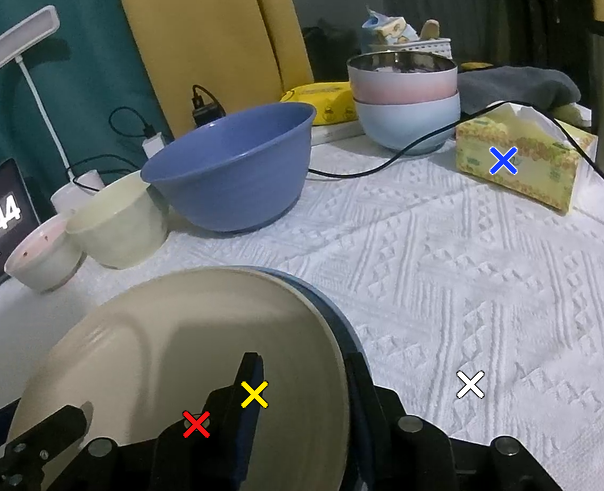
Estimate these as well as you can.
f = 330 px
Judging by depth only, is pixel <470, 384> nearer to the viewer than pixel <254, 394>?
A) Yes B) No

B

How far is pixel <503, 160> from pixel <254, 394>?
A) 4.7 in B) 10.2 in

B

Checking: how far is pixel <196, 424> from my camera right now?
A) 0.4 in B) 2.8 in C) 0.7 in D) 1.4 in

B

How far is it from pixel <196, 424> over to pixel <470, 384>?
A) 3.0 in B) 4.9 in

B

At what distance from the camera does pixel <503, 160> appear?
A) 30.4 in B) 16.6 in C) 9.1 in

C

